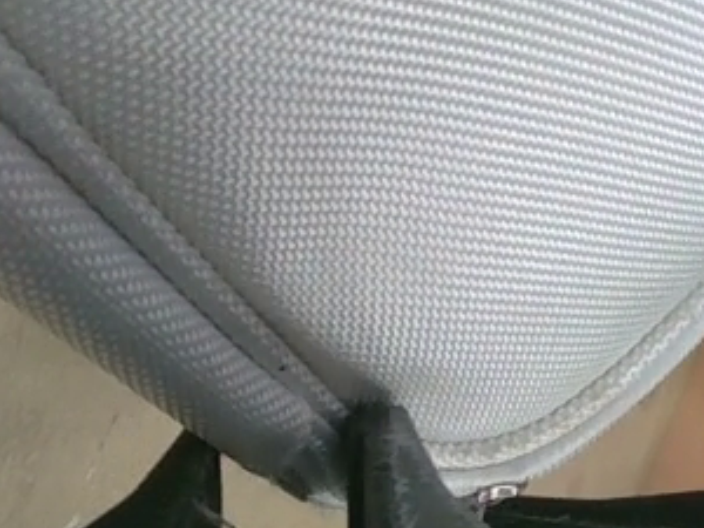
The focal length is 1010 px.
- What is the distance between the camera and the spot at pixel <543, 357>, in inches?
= 6.0
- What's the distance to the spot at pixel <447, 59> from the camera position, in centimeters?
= 11.7
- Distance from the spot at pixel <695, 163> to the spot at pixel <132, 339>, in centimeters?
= 8.9
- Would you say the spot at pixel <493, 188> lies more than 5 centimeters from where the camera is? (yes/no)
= yes
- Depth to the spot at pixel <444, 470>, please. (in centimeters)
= 15.1
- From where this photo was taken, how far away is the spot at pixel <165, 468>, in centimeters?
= 11.8
